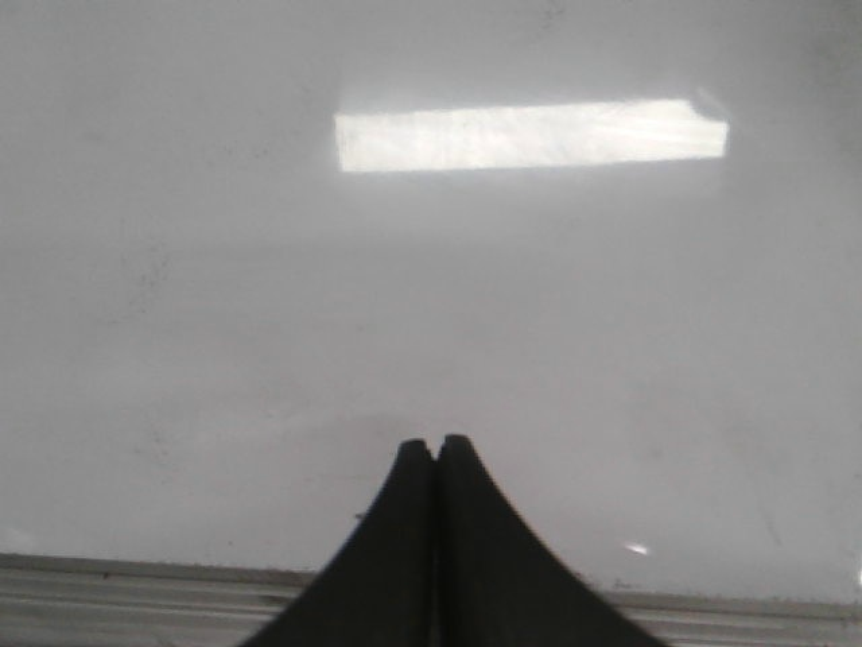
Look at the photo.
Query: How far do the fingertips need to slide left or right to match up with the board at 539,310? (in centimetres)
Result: 2.6 centimetres to the right
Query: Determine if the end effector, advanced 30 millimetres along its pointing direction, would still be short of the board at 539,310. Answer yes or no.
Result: Yes
